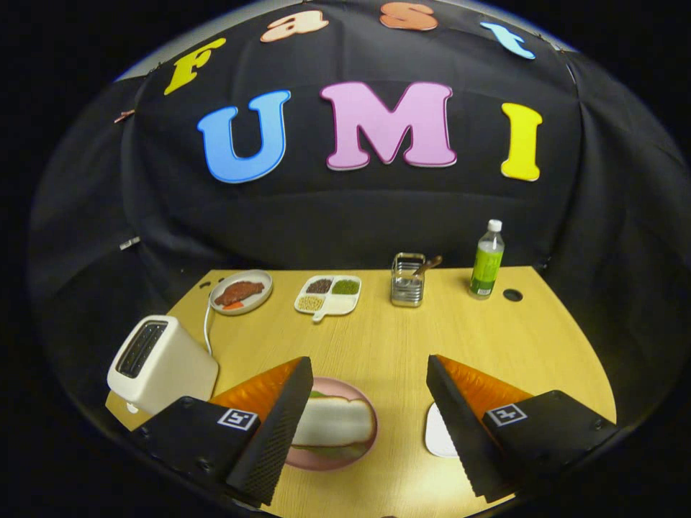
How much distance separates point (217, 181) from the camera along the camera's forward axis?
2.218 ft

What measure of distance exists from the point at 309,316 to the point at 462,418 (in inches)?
19.54

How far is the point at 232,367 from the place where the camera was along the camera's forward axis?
39.6cm

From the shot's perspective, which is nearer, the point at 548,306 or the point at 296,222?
the point at 548,306

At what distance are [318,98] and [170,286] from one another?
106.4cm

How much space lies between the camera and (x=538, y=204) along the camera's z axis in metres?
0.581

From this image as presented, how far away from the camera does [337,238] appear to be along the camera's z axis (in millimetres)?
728

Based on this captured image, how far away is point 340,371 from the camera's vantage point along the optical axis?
0.375m

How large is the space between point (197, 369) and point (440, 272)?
26.59 inches

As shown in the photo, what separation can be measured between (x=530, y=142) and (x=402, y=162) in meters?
0.442

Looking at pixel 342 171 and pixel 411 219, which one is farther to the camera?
pixel 411 219

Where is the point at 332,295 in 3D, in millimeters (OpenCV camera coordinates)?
(-33, 104, 585)

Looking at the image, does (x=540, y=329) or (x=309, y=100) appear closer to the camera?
(x=540, y=329)

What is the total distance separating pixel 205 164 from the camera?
2.107ft

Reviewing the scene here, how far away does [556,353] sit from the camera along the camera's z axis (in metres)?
0.286

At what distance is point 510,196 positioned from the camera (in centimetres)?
58.3

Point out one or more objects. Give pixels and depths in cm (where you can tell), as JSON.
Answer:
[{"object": "round pink plate", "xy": [327, 460]}, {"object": "white bread slice", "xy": [337, 423], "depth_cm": 25.9}]

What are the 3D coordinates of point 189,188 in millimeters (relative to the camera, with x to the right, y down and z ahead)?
(-584, -302, 696)
